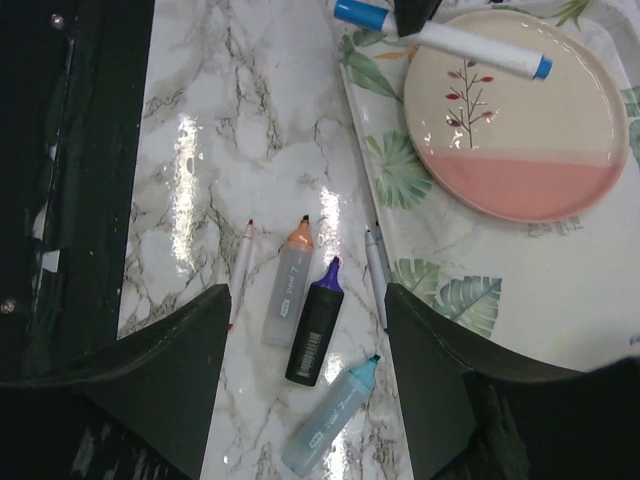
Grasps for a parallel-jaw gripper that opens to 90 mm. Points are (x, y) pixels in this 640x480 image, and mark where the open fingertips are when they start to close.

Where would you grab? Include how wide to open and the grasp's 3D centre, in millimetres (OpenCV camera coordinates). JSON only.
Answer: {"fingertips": [[258, 286], [352, 309]], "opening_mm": 76, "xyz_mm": [-13, 44, 309]}

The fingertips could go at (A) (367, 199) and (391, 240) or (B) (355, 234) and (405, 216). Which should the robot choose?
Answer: B

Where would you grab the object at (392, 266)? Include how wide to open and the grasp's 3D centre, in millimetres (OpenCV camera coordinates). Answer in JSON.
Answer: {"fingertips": [[351, 235], [412, 224]], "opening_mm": 52, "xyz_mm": [49, -10, 322]}

